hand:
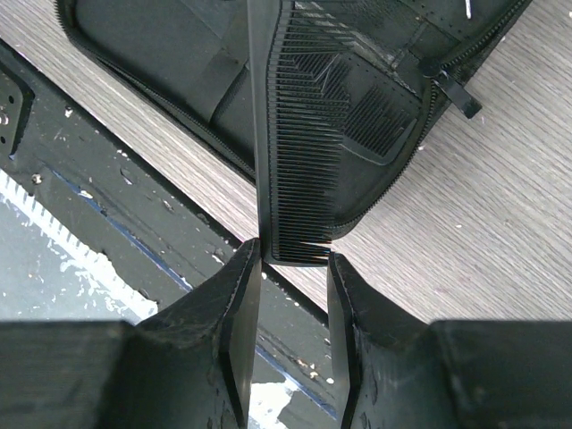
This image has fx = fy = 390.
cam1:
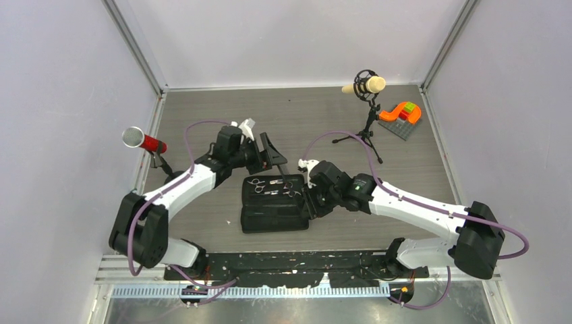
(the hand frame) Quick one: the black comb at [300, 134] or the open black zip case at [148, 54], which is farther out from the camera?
I think the open black zip case.
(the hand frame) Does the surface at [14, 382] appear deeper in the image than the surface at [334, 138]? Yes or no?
no
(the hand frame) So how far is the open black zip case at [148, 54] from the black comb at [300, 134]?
approx 155 mm
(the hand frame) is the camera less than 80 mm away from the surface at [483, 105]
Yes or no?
no
